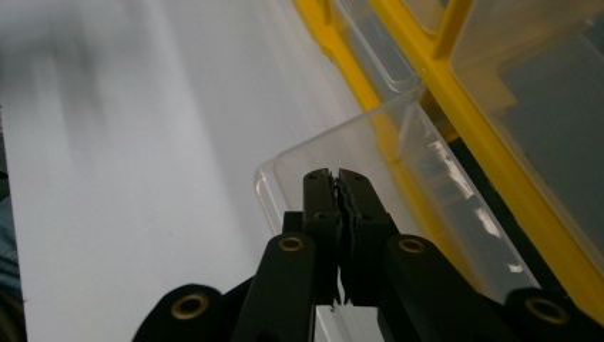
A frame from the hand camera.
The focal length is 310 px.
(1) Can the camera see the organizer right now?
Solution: yes
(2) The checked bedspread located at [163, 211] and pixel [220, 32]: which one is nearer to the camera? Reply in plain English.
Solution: This photo doesn't show any checked bedspread.
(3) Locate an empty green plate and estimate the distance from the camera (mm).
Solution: I can't spot any empty green plate.
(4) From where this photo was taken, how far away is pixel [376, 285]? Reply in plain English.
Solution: Pixel [376, 285] has a depth from the camera of 75mm.
